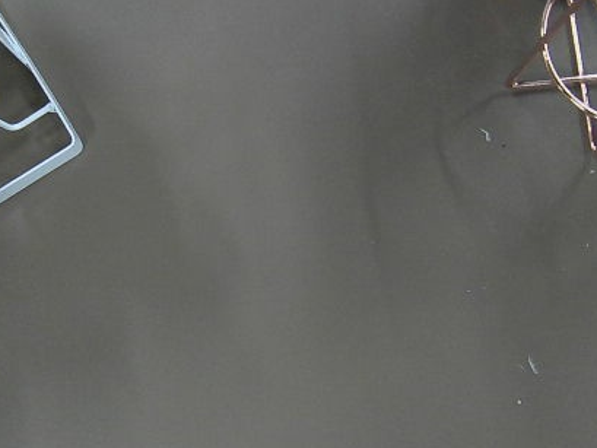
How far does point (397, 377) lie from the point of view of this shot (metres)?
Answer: 0.366
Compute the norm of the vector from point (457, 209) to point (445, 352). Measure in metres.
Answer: 0.079
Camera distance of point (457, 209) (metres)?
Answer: 0.380
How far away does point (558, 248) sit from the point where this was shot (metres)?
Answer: 0.378
